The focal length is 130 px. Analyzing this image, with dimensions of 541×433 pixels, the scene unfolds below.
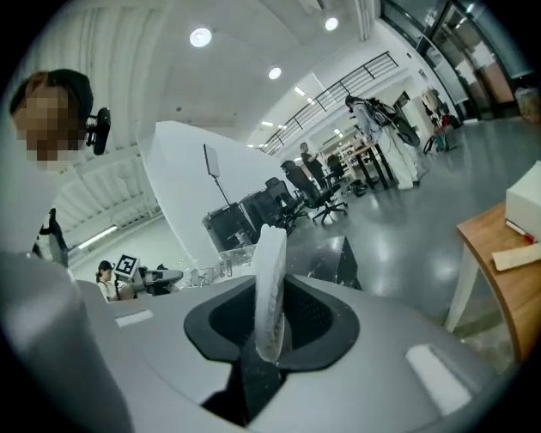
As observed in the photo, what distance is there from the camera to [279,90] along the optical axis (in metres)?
4.432

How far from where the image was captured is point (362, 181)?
2.445 meters

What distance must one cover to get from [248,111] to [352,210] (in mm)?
6632

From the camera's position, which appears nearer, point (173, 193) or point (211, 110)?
point (173, 193)

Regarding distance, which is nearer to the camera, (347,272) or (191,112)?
(347,272)

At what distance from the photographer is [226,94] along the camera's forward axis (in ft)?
12.782

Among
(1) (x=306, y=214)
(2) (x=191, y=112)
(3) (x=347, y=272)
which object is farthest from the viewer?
(2) (x=191, y=112)

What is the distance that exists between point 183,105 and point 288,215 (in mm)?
5432

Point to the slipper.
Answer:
(270, 277)

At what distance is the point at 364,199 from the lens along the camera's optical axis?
182.1 cm

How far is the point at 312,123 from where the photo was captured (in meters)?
4.425

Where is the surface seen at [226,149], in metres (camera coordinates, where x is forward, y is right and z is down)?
(2.907, -1.108, -1.640)

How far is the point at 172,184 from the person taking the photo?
1221 millimetres

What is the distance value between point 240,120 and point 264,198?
5930 millimetres

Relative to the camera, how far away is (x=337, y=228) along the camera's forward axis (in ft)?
5.384

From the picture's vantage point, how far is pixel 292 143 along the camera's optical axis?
17.418 ft

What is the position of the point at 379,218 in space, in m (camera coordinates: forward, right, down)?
(1.216, 1.239, 0.037)

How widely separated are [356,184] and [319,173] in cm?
88.0
